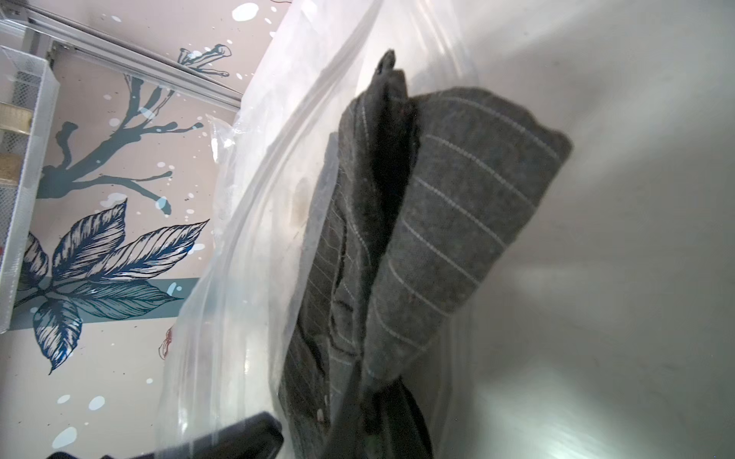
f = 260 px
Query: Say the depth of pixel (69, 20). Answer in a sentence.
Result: From the viewpoint of this photo, pixel (69, 20) is 20.2 inches away.
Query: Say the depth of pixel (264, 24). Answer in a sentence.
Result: From the viewpoint of this photo, pixel (264, 24) is 20.1 inches away.
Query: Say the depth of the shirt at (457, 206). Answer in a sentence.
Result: From the viewpoint of this photo, the shirt at (457, 206) is 2.4 inches away.
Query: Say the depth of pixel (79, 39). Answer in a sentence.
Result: From the viewpoint of this photo, pixel (79, 39) is 20.6 inches away.
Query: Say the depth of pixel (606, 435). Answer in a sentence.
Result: From the viewpoint of this photo, pixel (606, 435) is 3.5 inches away.
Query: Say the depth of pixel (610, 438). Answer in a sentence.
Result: From the viewpoint of this photo, pixel (610, 438) is 3.5 inches away.
